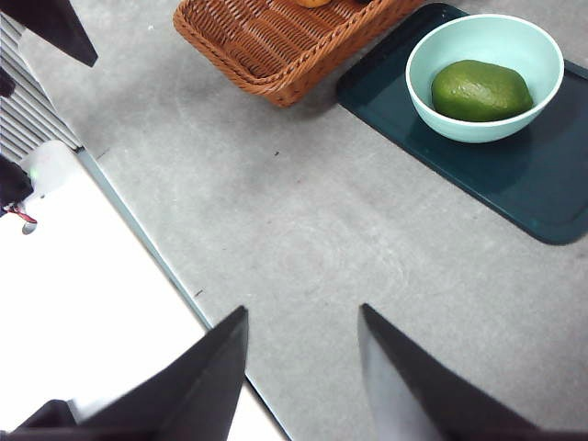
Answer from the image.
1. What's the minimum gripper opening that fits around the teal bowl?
About 119 millimetres.
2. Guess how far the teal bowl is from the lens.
About 368 millimetres.
